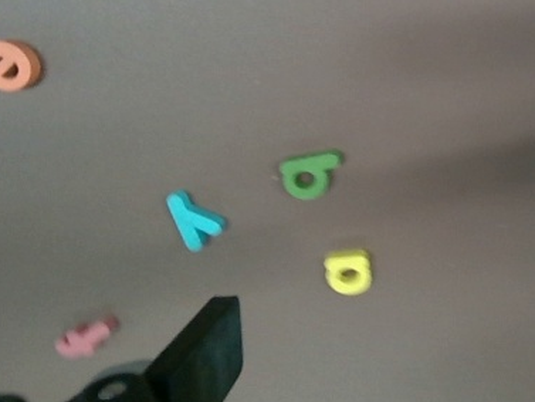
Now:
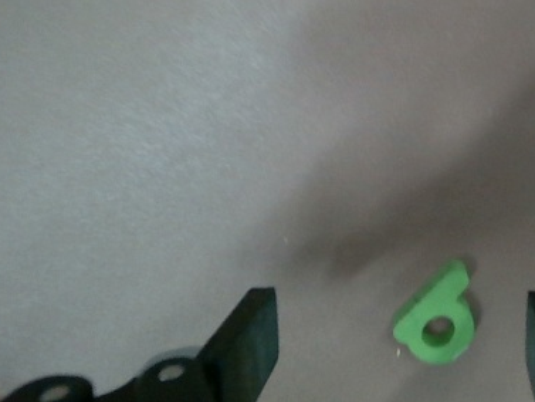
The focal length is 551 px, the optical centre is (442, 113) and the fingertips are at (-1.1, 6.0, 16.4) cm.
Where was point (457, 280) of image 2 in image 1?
[330, 160]
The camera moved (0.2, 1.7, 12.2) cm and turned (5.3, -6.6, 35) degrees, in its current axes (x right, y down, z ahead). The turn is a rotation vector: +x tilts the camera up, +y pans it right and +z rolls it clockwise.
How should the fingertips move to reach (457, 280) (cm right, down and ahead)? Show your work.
Same point in image 1: (330, 160)
Lens distortion: small
Without the rotation = (330, 160) rotated by (-5.3, 6.6, -35) degrees = (452, 245)
Shift in y = 245 - 280 = -35 px
Pixels from centre = 245 - 113 = 132 px
Depth = (focal length * move down - pixels from centre * move ahead) / shift = (551 * 1.7 - 132 * 12.2) / (-35) = (936.7 - 1610.4) / (-35) = -673.7 / (-35) = 19.2 cm
Right of the camera = (x - centre x) * depth / focal length = (457 - 442) * 19.2 / 551 = 0.5 cm
Down from the camera = (y - centre y) * depth / focal length = (280 - 113) * 19.2 / 551 = 5.8 cm
Offset = (right, down, depth) - fingertips = (0.5, 5.8, 19.2) - (-1.1, 6.0, 16.4) = (1.6, -0.2, 2.8) cm
Would the fingertips close on that exact spot? no
